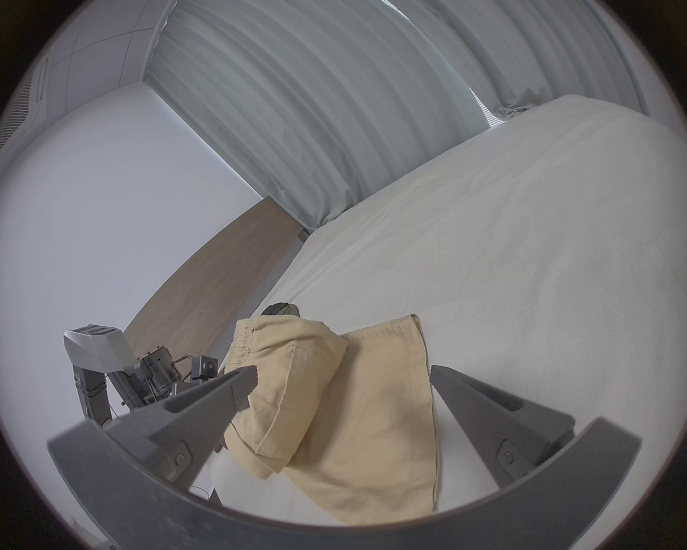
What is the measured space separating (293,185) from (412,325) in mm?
1337

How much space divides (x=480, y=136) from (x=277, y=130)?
3.847ft

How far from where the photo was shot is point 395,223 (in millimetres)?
560

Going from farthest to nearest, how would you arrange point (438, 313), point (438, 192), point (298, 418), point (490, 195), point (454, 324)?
1. point (438, 192)
2. point (490, 195)
3. point (438, 313)
4. point (454, 324)
5. point (298, 418)

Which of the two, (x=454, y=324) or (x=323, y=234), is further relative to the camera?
(x=323, y=234)

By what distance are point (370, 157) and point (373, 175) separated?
10.9cm

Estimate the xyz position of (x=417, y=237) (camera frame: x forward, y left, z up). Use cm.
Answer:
(42.1, -17.9, 9.1)

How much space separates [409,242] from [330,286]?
0.864 ft

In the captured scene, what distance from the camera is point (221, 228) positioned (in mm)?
1077

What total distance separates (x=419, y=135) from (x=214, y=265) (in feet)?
4.43

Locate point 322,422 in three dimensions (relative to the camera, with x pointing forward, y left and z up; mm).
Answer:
(237, 31, -224)

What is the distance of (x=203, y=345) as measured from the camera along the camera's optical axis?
2.514 ft

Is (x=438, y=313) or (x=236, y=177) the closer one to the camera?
(x=438, y=313)

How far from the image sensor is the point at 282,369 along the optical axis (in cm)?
18.3

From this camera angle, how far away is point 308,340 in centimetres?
21.5

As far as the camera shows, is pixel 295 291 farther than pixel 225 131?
No

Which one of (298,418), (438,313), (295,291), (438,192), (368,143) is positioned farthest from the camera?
(368,143)

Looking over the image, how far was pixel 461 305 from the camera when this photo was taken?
8.85 inches

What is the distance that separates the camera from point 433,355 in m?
0.21

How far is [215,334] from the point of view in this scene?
2.707 ft

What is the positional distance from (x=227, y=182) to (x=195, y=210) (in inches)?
14.52

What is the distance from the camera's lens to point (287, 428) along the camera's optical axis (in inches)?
6.16

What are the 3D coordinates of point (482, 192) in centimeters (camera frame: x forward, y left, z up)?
(35.2, -33.2, 19.8)
